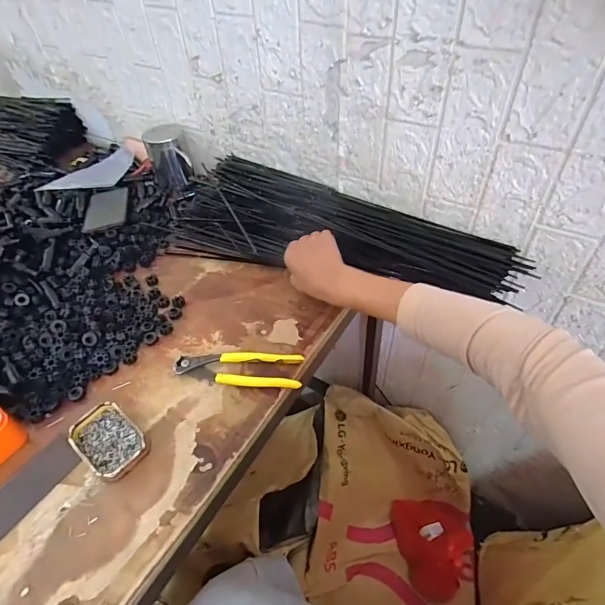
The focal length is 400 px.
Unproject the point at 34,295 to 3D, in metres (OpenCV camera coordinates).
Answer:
(-0.403, -0.010, 0.601)

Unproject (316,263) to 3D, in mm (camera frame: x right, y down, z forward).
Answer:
(19, -53, 537)

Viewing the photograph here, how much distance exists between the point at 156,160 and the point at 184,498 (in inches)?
23.85

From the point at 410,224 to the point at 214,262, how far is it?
1.056 ft

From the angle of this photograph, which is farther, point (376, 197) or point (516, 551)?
point (516, 551)

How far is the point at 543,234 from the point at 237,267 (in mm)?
446

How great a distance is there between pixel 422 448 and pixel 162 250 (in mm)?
709

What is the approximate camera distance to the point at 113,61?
763mm

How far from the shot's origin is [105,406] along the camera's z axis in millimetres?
486

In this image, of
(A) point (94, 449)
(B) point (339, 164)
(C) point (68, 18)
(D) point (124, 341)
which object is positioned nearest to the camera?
(A) point (94, 449)

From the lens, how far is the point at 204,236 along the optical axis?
0.681 meters

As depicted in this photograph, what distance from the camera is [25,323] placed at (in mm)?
561

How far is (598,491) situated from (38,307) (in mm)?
675

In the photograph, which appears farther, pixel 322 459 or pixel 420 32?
pixel 322 459

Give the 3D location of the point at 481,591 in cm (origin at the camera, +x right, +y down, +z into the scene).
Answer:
(40.5, 65.3, 90.4)

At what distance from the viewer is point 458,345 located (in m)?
0.398

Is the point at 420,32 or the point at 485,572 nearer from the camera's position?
the point at 420,32

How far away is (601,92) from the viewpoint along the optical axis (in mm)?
410

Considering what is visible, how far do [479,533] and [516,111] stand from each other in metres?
1.072

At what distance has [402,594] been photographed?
3.072 ft

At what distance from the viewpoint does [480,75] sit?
46.1cm

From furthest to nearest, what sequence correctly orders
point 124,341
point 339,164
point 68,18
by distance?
1. point 68,18
2. point 339,164
3. point 124,341

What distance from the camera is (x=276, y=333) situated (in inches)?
22.03
